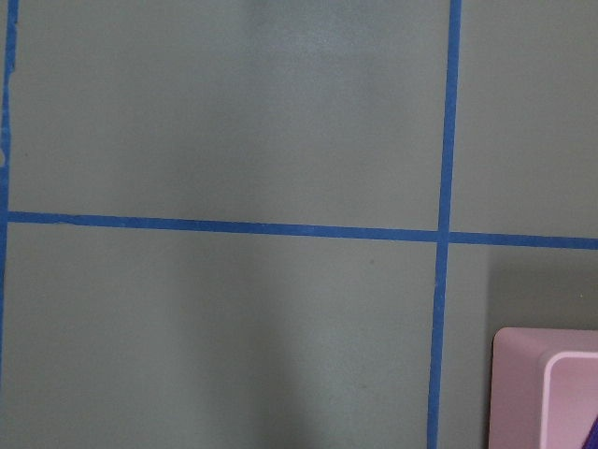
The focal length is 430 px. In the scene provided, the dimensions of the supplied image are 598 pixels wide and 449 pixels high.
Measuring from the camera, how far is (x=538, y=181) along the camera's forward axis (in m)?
0.385

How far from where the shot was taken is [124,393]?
394 mm

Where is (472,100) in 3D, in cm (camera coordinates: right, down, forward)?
(15.4, -10.9, 38.5)

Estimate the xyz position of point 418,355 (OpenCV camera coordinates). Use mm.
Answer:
(106, 120, 390)

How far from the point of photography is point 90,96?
39.1 centimetres

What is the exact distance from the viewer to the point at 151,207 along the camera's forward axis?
15.41 inches

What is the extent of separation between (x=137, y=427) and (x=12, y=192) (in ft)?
0.800

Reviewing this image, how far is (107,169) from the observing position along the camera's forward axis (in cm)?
39.2

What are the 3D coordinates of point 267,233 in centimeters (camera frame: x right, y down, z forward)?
(-2.9, 0.9, 39.0)

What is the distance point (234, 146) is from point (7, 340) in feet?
0.901

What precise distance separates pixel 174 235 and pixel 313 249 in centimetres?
12.7

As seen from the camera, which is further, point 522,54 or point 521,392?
point 522,54

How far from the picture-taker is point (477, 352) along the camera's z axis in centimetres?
38.9

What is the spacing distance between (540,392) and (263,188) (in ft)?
0.862

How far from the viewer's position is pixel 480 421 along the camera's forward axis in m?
0.390

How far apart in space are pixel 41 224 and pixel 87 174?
63mm

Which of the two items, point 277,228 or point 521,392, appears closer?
point 521,392

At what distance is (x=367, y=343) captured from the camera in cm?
39.0

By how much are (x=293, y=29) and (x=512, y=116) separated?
0.210 meters

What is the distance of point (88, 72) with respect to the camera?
391 mm
